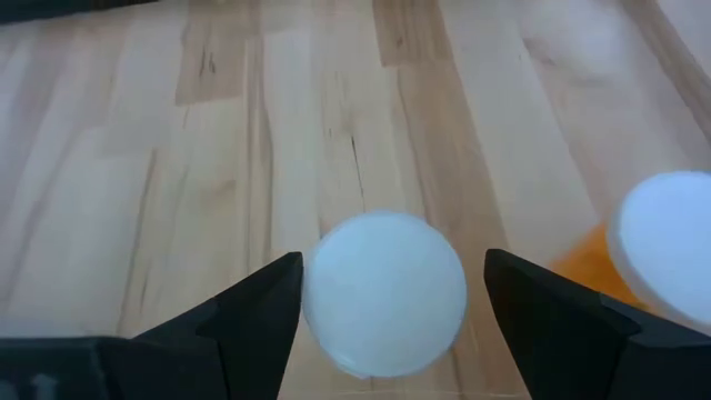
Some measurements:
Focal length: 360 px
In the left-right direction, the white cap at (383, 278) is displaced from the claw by 3 mm left.
